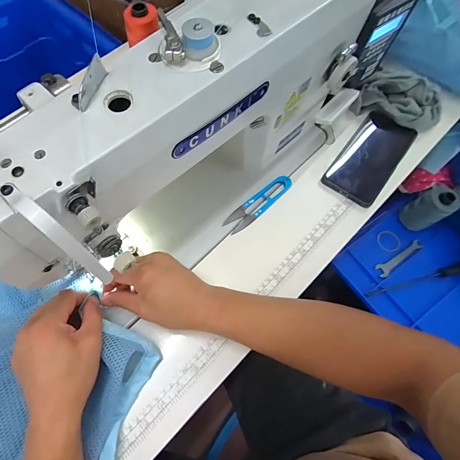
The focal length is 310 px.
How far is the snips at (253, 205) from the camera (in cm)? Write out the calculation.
Endpoints: (225, 225), (287, 176)
Real size ~ 11.3 cm
Size in the image = sqrt((287 - 225)**2 + (225 - 176)**2) = 79 px
Distance from the camera = focal length * real size / size in the image = 310 * 11.3 / 79 = 44.3 cm
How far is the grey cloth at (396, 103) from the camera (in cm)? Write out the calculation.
Endpoints: (361, 90), (441, 113)
Real size ~ 12.8 cm
Size in the image = sqrt((441 - 361)**2 + (113 - 90)**2) = 83 px
Distance from the camera = focal length * real size / size in the image = 310 * 12.8 / 83 = 47.8 cm
